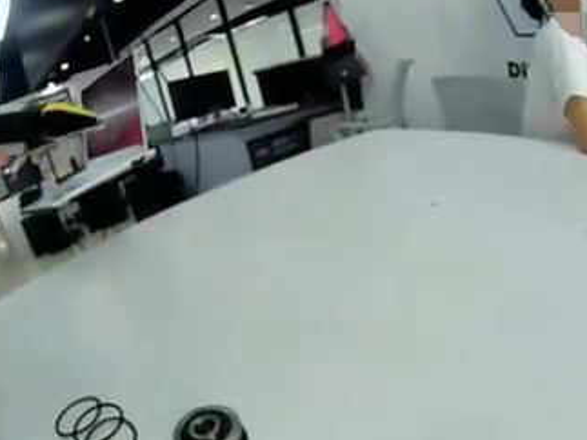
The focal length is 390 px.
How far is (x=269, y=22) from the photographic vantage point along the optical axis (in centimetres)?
360.6

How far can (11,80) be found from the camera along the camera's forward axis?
12.755 feet

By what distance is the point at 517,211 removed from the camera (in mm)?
450

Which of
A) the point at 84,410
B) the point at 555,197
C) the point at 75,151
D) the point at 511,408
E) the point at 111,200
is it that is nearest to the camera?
the point at 511,408

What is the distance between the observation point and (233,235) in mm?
532

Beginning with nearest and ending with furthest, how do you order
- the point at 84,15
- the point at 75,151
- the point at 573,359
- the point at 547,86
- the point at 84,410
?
the point at 573,359 < the point at 84,410 < the point at 84,15 < the point at 547,86 < the point at 75,151

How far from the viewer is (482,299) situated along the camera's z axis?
0.294 meters

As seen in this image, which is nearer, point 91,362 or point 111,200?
point 91,362

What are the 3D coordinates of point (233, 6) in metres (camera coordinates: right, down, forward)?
(-0.574, -2.408, 3.776)

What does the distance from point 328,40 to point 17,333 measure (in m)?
2.517

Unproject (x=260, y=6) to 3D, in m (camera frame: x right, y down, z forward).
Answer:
(-0.264, -2.251, 3.568)

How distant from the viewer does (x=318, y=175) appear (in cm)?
75.4

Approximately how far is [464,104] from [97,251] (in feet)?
4.112

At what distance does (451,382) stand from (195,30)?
493.6 cm

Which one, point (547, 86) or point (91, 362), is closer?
point (91, 362)

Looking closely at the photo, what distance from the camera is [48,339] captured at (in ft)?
1.162

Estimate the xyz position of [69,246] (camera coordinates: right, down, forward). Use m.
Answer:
(-2.308, 0.203, 3.514)

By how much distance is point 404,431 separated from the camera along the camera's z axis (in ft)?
0.621

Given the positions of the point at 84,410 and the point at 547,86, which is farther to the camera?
the point at 547,86

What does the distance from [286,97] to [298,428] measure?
140.30 inches

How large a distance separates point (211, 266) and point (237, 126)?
1.942m

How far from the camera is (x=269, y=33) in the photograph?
3662mm

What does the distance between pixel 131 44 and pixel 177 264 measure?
5497mm
